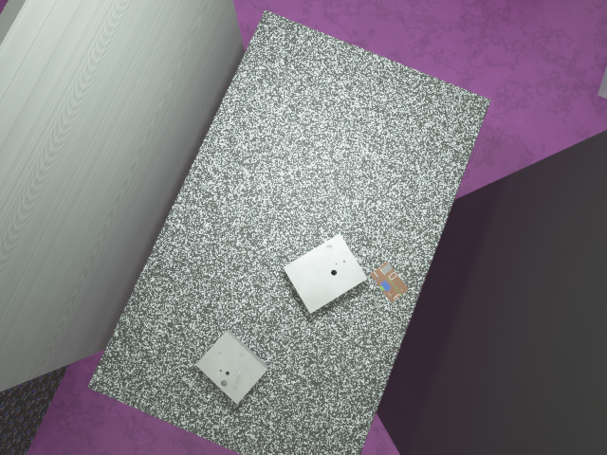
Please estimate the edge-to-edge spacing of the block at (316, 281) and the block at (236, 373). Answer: About 158mm
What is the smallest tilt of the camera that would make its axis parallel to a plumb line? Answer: About 7°
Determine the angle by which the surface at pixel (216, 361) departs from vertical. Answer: About 90°
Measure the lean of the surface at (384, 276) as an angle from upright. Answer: About 90°
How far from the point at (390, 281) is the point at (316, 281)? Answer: About 185mm
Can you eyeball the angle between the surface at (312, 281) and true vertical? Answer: About 90°
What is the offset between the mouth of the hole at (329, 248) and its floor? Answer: About 8mm
